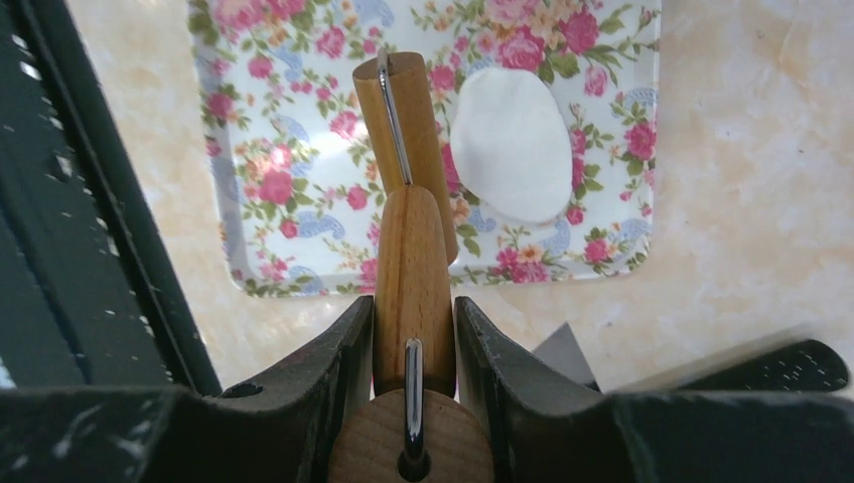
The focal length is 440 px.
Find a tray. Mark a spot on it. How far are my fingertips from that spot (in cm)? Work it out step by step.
Where the fingertips would meet: at (415, 305), depth ≈ 14.9 cm
Tray: at (280, 49), depth ≈ 28.6 cm
Forward = object depth - fingertip depth = 28.6 - 14.9 = 13.7 cm
Right of the fingertips ≈ -9.3 cm
Down from the fingertips ≈ -14.9 cm
Distance = √(forward² + right² + down²) = √(13.7² + (-9.3)² + (-14.9)²) = 22.3 cm
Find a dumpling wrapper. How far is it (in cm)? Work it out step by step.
Location: (511, 148)
Opposite edges: (511, 69), (511, 217)
Apparent span = 217 - 69 = 148 px
True span ≈ 9.6 cm
Distance = focal length · true span / apparent span = 440 · 9.6 / 148 = 28.5 cm
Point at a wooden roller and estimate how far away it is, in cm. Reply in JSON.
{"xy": [410, 86], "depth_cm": 16.2}
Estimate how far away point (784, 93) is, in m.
0.30
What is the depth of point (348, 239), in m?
0.31
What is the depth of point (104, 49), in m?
0.29
